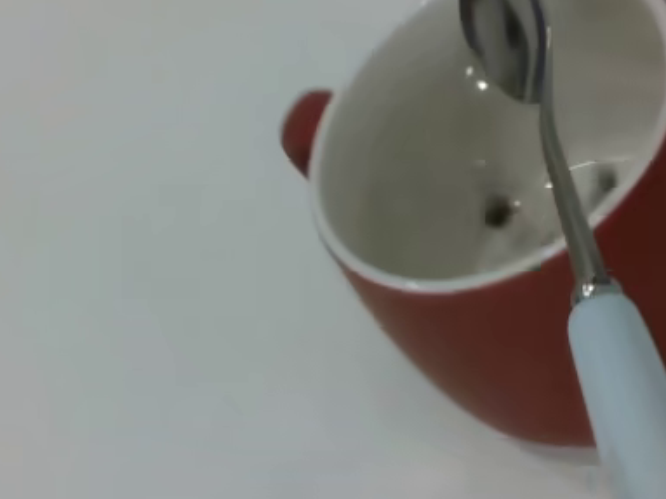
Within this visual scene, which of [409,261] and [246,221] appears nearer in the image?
[409,261]

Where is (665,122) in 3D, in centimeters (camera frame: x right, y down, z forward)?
(5.7, -2.2, 19.1)

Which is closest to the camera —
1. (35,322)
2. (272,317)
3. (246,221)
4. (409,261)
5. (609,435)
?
(609,435)

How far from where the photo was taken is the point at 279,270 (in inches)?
13.30

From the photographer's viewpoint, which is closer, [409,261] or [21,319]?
[409,261]

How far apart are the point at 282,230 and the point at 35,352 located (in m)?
0.105

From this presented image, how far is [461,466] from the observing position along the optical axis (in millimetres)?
274

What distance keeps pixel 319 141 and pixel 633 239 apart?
0.232ft

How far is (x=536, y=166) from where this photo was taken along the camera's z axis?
0.260 meters

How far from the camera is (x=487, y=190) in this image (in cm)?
26.1

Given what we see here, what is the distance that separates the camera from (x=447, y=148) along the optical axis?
0.249 metres

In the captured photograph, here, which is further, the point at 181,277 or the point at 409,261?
the point at 181,277

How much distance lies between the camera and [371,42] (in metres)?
0.367

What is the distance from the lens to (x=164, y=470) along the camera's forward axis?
320mm

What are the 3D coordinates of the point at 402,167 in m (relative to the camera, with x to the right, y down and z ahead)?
(0.016, -0.018, 0.242)

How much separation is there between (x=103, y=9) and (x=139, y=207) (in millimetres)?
120

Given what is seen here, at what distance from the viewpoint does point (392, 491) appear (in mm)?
280

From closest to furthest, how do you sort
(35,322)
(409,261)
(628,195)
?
1. (628,195)
2. (409,261)
3. (35,322)

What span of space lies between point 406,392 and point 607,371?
164 millimetres

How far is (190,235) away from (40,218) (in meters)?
0.082

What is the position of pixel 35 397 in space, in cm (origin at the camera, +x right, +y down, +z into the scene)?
(-10.4, 5.2, 36.4)

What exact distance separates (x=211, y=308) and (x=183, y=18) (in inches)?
5.58

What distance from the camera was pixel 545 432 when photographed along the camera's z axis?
0.789 feet
